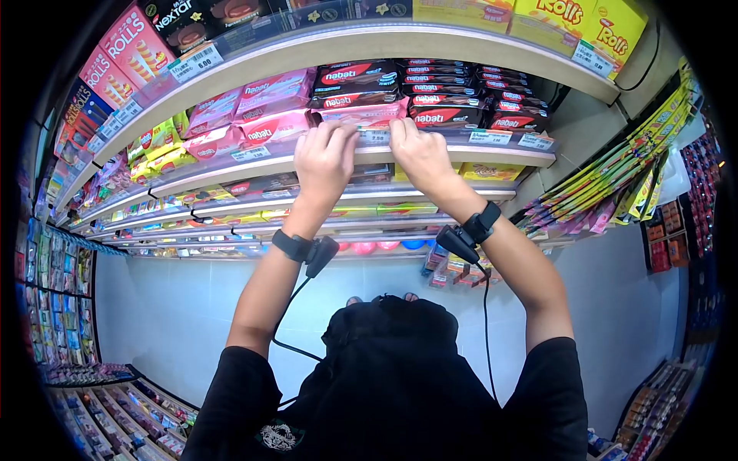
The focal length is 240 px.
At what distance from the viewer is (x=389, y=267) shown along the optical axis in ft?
4.671

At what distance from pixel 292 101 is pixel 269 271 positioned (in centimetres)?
25.1

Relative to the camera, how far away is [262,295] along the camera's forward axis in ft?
0.994

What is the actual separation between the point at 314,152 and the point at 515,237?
28.7cm

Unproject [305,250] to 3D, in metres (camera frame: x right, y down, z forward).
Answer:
(-0.097, 0.024, 0.344)

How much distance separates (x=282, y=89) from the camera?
297 millimetres

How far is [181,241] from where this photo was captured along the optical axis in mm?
1090

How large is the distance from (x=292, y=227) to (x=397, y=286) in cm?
117.0

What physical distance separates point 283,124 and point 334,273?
3.494 ft

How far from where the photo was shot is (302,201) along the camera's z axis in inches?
12.86

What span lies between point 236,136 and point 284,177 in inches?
7.20

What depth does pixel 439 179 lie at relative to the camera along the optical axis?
29.9 cm

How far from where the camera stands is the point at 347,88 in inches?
11.14

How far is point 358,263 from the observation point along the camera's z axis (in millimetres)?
1383

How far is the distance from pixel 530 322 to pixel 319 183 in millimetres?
338

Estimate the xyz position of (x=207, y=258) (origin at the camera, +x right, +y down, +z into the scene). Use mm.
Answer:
(-1233, 180, 1487)

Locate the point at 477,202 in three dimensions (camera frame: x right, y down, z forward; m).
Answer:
(0.143, -0.043, 0.290)

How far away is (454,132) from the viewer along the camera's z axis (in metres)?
0.352
